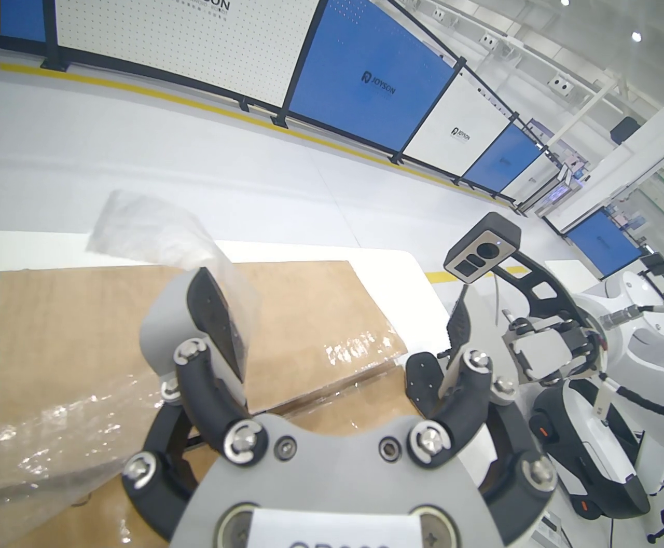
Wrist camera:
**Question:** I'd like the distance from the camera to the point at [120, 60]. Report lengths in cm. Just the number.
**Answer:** 138

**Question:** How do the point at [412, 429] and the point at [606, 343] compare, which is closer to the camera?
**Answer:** point at [412, 429]

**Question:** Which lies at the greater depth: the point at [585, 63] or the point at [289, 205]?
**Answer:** point at [585, 63]

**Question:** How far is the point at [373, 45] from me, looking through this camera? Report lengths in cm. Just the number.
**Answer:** 185

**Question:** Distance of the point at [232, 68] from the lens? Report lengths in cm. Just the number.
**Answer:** 167

